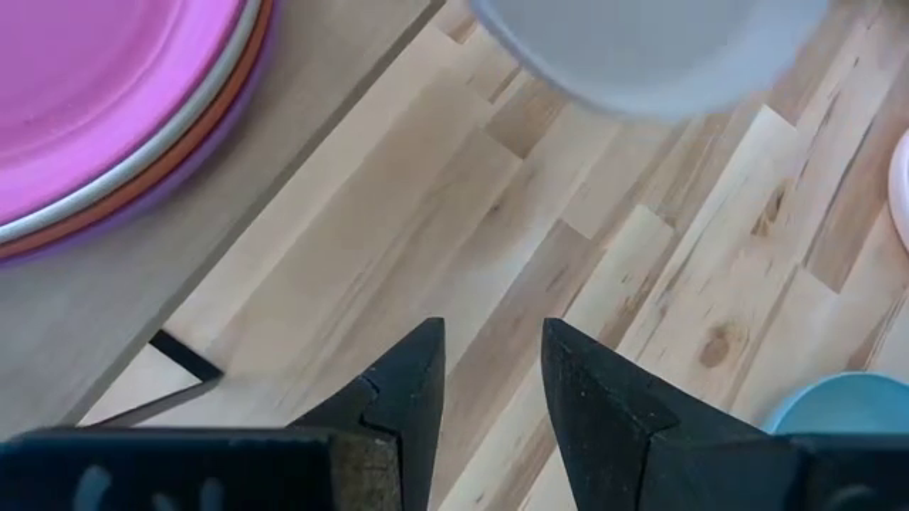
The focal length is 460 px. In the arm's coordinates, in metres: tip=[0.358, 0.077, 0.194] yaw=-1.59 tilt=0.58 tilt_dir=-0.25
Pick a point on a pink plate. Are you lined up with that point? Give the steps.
Pink plate: pixel (105, 58)
Where the gripper would land: (430, 351)
Offset right in the image: about -0.112 m
Offset up in the image: about 0.082 m
Image right, in the arm's axes = (cos(yaw), sin(yaw)) = (cos(-1.59), sin(-1.59)) = (-0.019, -1.000)
Image up, in the arm's axes = (-sin(yaw), cos(yaw)) = (1.000, -0.019)
Move = offset right * image right + offset up * image up = -0.112 * (-0.019, -1.000) + 0.082 * (1.000, -0.019) = (0.084, 0.110) m
New position = tip + move = (0.358, 0.077) + (0.084, 0.110) = (0.442, 0.187) m
Length of the move = sqrt(0.084^2 + 0.110^2) = 0.138 m
Lined up (within 0.02 m)? 0.138 >= 0.02, so no
